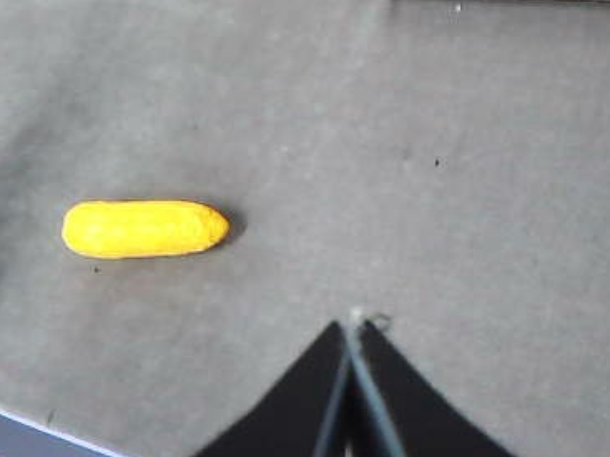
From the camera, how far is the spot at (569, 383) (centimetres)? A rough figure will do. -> 43 centimetres.
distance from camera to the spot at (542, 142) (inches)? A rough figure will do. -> 20 inches.
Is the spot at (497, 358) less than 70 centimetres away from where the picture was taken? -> Yes.
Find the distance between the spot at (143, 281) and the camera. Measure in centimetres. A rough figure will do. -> 58 centimetres.
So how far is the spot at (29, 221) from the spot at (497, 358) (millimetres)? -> 409 millimetres.
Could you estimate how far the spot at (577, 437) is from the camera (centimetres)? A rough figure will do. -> 42 centimetres.
